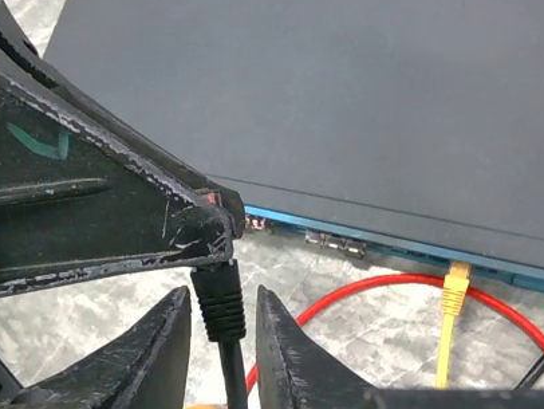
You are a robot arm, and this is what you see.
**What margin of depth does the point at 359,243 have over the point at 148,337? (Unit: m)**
I'd say 0.244 m.

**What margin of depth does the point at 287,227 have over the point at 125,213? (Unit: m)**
I'd say 0.238 m.

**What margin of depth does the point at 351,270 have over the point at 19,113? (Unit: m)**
I'd say 0.237 m.

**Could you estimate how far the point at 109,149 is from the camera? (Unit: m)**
That's 0.131 m.

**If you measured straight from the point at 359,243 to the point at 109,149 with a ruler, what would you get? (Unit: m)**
About 0.241 m.

